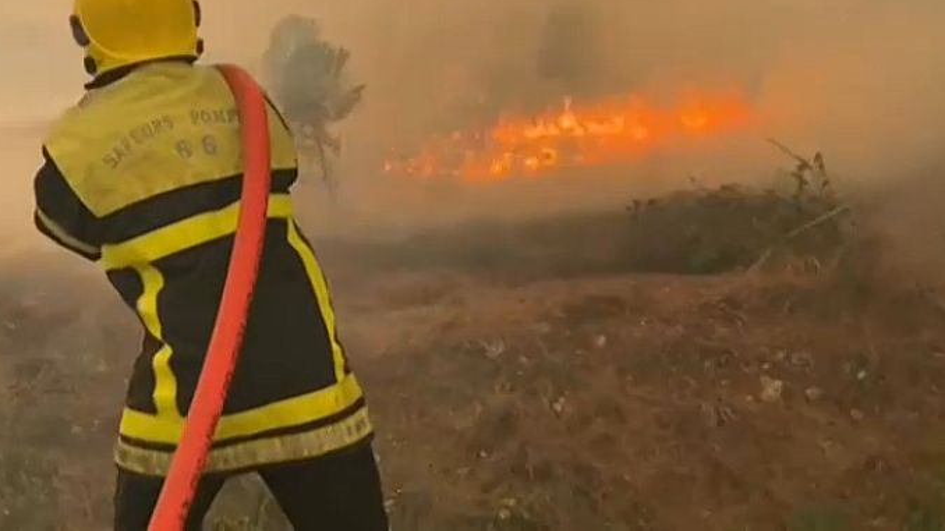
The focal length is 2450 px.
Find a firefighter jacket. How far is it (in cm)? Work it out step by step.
Location: (177, 259)
Endpoints: (105, 75), (289, 460)
Size in the image = sqrt((289 - 105)**2 + (460 - 75)**2) = 427 px
True size ~ 84.7 cm
Distance = focal length * true size / size in the image = 2450 * 84.7 / 427 = 486.0 cm
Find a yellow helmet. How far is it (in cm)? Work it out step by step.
Location: (134, 14)
Endpoints: (73, 6), (198, 22)
Size in the image = sqrt((198 - 73)**2 + (22 - 6)**2) = 126 px
True size ~ 25.8 cm
Distance = focal length * true size / size in the image = 2450 * 25.8 / 126 = 501.7 cm
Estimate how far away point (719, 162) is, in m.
5.583
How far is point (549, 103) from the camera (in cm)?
556.8
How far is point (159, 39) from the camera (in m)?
4.997
